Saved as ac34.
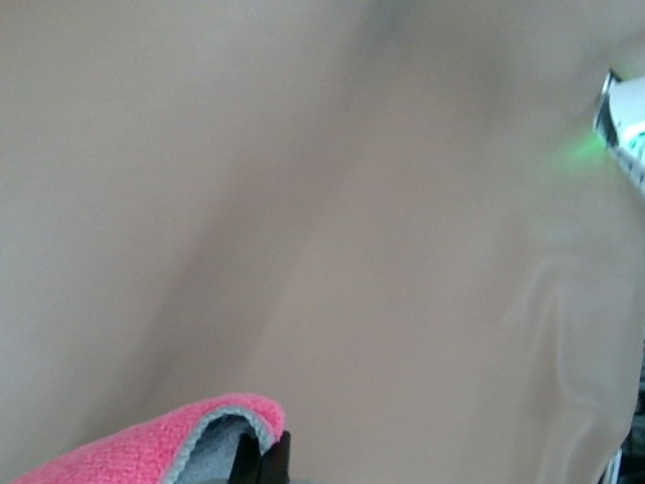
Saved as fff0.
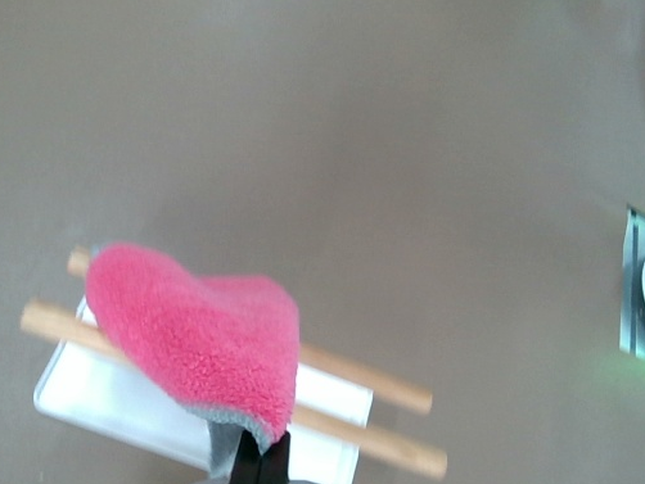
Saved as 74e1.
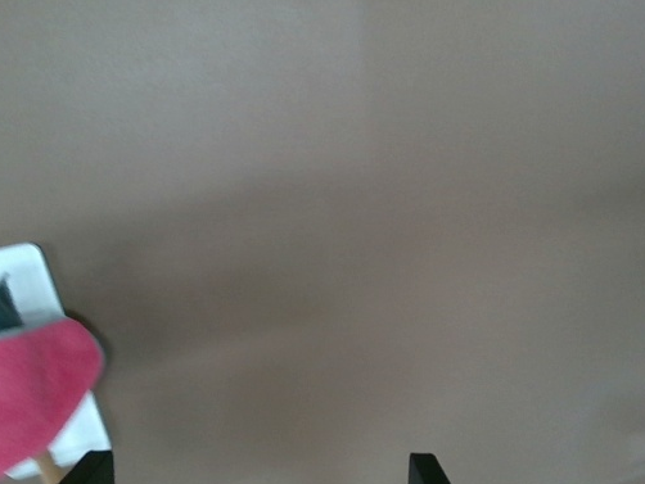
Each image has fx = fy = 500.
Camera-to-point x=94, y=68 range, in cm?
The camera is separated from point x=94, y=68 by 43.8 centimetres.
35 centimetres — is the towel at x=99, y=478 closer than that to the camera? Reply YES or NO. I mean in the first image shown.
YES
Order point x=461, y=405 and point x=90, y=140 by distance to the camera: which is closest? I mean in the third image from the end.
Depth-wise, of point x=461, y=405 and point x=90, y=140, the nearer is point x=90, y=140.
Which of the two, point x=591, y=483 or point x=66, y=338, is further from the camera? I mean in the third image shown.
Of point x=591, y=483 and point x=66, y=338, the camera is farther from point x=591, y=483.
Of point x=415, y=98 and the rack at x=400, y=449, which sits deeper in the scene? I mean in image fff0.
Between point x=415, y=98 and the rack at x=400, y=449, the one lying at greater depth is point x=415, y=98.
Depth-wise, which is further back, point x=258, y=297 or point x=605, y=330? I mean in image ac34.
Comparing how far point x=258, y=297 and point x=605, y=330 are from the camera, the farther is point x=605, y=330.
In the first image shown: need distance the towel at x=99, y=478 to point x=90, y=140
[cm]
distance from the towel at x=99, y=478 to point x=90, y=140 is roughly 32.4 centimetres
